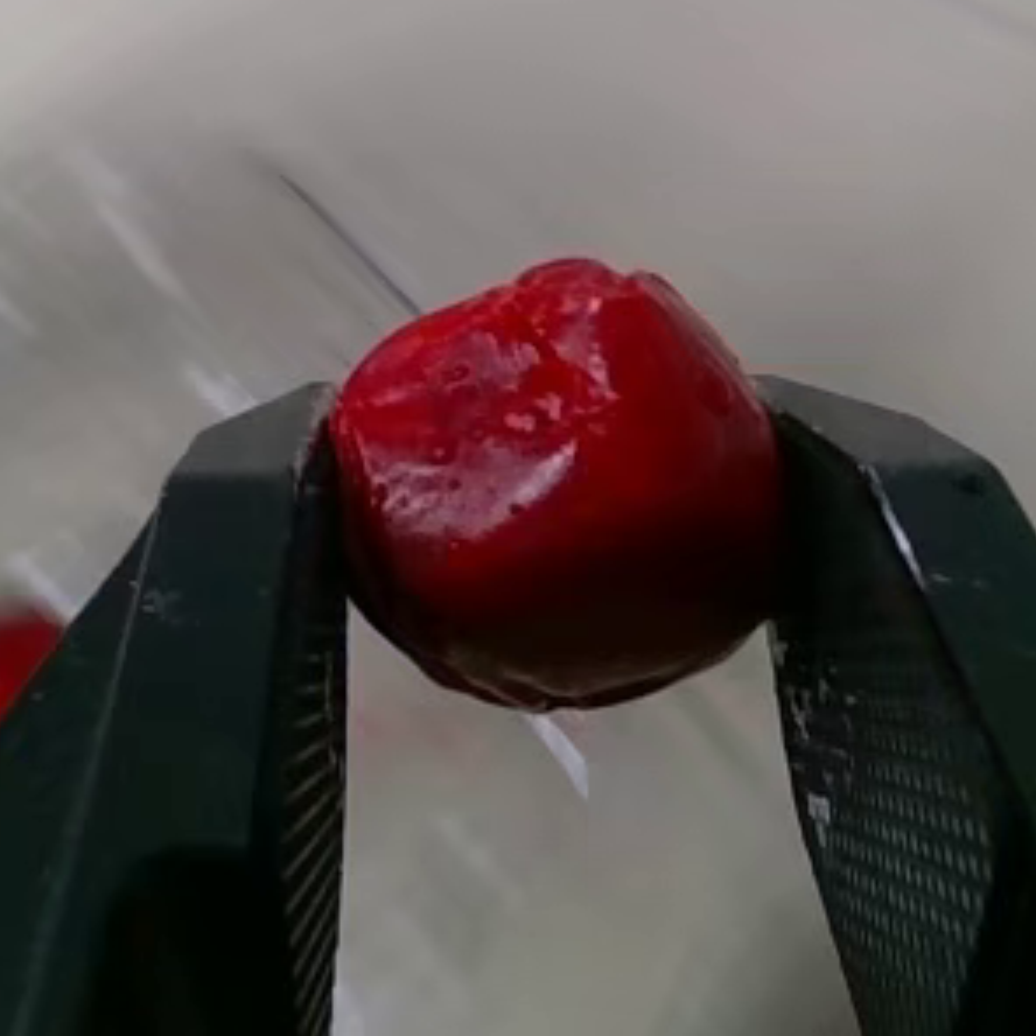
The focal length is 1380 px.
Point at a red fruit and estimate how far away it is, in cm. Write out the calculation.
Position in the image: (554, 453)
Endpoints: (525, 275), (597, 706)
Apparent size = √((597 − 525)² + (706 − 275)²) = 437 px
True size ≈ 2.8 cm
Depth = focal length × true size ÷ apparent size = 1380 × 2.8 ÷ 437 = 8.8 cm
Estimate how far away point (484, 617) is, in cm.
8.1
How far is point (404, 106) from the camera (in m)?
0.363
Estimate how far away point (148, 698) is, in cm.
6.4
